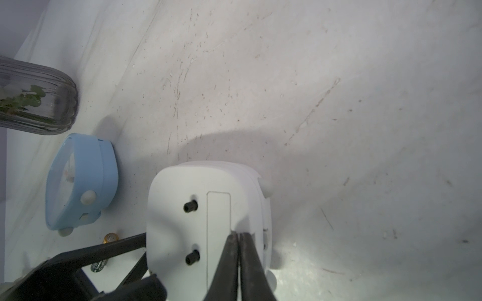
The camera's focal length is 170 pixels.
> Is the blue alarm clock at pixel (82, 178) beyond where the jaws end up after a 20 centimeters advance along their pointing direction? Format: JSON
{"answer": false}
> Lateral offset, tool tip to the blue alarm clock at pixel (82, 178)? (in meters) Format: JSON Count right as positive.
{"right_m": -0.161}
